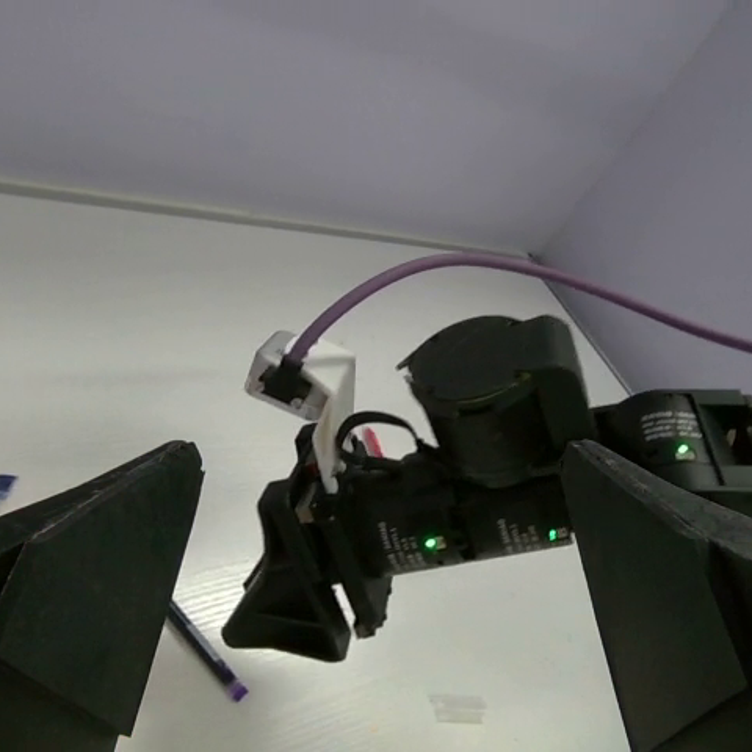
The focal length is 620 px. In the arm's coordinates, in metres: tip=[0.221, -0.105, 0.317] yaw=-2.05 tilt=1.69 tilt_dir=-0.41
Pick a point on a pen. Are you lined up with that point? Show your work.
Pen: at (234, 690)
Spot straight below the gripper: below the picture
Error right in the picture: about 0.039 m
Error up in the picture: about 0.053 m
Picture right, in the arm's axes = (cos(yaw), sin(yaw)) = (cos(-2.05), sin(-2.05)) = (-0.461, -0.887)
Picture up, in the arm's axes = (-sin(yaw), cos(yaw)) = (0.887, -0.461)
Move = error right * picture right + error up * picture up = 0.039 * (-0.461, -0.887) + 0.053 * (0.887, -0.461) = (0.029, -0.059) m
New position = tip + move = (0.221, -0.105) + (0.029, -0.059) = (0.250, -0.164) m
Distance to move = sqrt(0.029^2 + (-0.059)^2) = 0.066 m
Lined up (within 0.02 m)? 0.066 >= 0.02, so no
